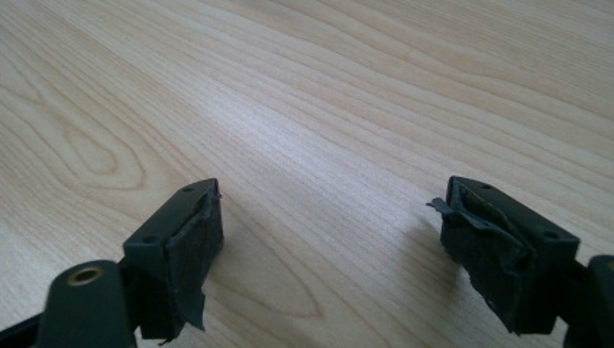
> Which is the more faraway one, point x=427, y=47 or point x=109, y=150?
Point x=427, y=47
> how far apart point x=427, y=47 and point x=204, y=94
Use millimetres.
107 millimeters
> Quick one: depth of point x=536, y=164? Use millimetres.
119 millimeters
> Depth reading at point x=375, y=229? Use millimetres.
106 millimeters
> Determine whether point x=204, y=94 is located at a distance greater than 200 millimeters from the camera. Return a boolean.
False
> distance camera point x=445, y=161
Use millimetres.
120 millimeters
